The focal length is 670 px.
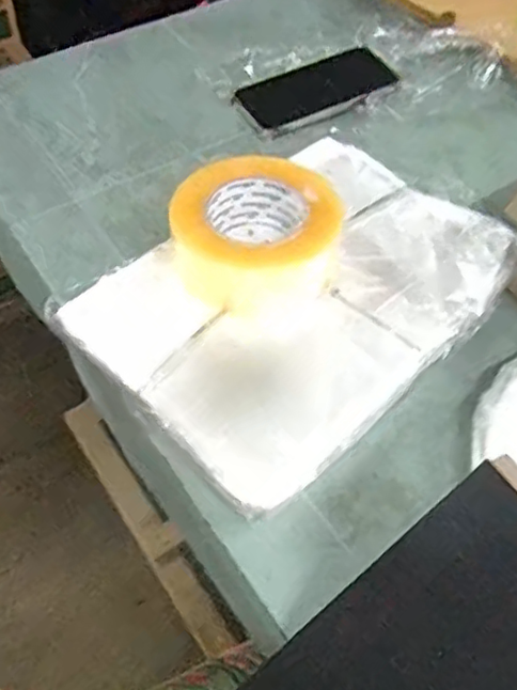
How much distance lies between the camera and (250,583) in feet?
1.369

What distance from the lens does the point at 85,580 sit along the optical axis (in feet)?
4.264

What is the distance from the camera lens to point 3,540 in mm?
1342

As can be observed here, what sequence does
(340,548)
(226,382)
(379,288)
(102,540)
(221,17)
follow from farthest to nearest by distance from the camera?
(102,540)
(221,17)
(379,288)
(226,382)
(340,548)

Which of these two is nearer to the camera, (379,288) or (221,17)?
(379,288)

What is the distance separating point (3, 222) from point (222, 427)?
309mm

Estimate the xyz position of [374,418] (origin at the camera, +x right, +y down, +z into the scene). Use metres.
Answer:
(0.082, 0.052, 0.475)

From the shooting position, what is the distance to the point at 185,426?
1.512 ft

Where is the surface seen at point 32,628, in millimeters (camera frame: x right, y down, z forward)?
(-432, 542, 1261)

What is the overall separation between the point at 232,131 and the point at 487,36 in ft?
0.930

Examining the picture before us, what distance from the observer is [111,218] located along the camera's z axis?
0.620m

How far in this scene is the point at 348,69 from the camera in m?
0.728

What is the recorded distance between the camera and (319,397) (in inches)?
18.72

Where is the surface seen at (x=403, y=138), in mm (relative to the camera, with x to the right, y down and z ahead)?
(150, -214, 693)

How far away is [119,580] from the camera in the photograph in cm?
128.5

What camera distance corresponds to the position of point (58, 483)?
1.389 metres

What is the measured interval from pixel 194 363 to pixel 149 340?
0.041 metres

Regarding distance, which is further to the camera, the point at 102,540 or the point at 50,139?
the point at 102,540

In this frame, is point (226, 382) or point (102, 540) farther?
point (102, 540)

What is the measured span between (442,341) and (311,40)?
19.41 inches

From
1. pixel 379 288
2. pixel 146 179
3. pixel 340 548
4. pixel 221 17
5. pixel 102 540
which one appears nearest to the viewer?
pixel 340 548

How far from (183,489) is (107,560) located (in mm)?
952
